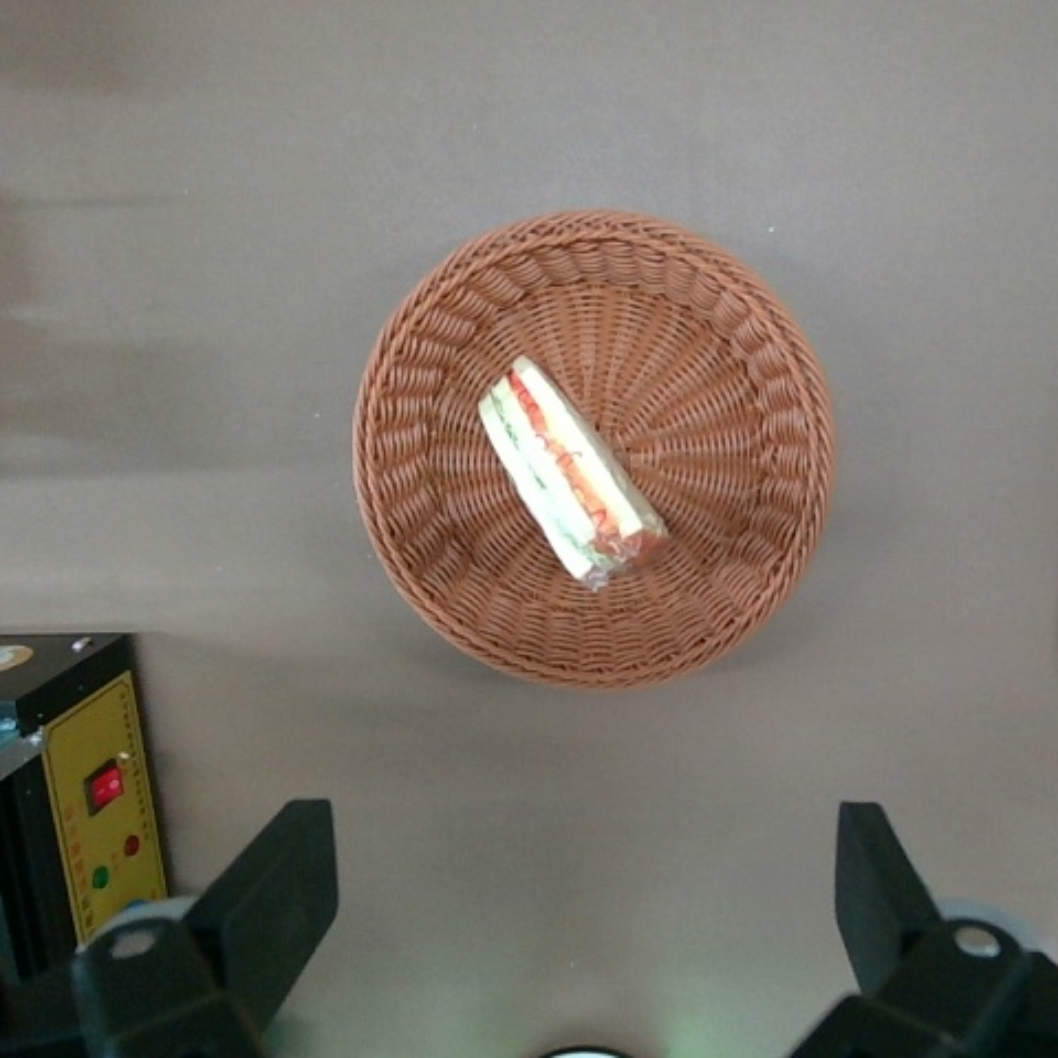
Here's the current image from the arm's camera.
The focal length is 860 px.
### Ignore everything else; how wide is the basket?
291 mm

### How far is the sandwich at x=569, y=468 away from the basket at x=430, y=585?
135 mm

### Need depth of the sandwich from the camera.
482 mm

